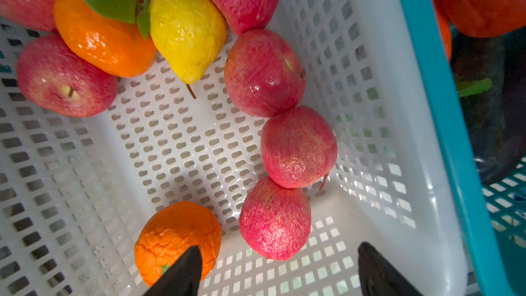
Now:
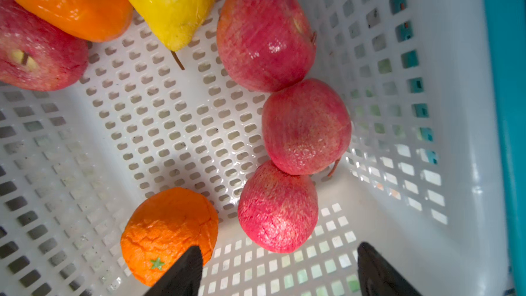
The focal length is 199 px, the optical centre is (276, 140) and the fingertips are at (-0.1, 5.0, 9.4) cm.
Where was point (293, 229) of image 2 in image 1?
[287, 236]
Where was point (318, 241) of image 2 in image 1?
[312, 251]
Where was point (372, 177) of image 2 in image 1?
[358, 190]
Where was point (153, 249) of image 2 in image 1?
[163, 255]
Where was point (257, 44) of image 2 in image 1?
[256, 81]
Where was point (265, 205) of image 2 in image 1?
[263, 215]
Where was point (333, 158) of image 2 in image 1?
[321, 173]
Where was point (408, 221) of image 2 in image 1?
[388, 228]
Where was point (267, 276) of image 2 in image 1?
[265, 283]
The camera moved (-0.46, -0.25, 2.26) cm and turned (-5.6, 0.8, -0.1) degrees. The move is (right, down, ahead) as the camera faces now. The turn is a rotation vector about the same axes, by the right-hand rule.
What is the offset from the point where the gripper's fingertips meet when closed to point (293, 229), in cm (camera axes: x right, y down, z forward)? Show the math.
Match in image 1: (287, 236)
Lens distortion: small
Without the rotation = (287, 236) rotated by (5.6, -0.8, 0.1) degrees = (284, 213)
Parallax in y = 213 − 229 = -16 px
Pixels from centre = 213 − 140 = 73 px
Depth = (focal length × move down − pixels from centre × move ahead) ÷ parallax = (199 × (-0.25) − 73 × 2.26) ÷ (-16) = (-49.75 − 164.98) ÷ (-16) = -214.73 ÷ (-16) = 13.4 cm
Right of the camera ≈ 1.1 cm
Down from the camera ≈ 5.6 cm
Offset = (right, down, depth) − fingertips = (1.1, 5.6, 13.4) − (-0.1, 5.0, 9.4) = (1.2, 0.6, 4.0) cm
Between the fingers? no
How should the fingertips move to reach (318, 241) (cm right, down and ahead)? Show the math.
Match in image 1: (312, 251)
Lens distortion: small, but non-square pixels can throw off triangulation
Depth ≈ 15.6 cm
Right of the camera ≈ 3.3 cm
Down from the camera ≈ 7.4 cm
Offset = (right, down, depth) − fingertips = (3.3, 7.4, 15.6) − (-0.1, 5.0, 9.4) = (3.4, 2.4, 6.2) cm
Between the fingers? no
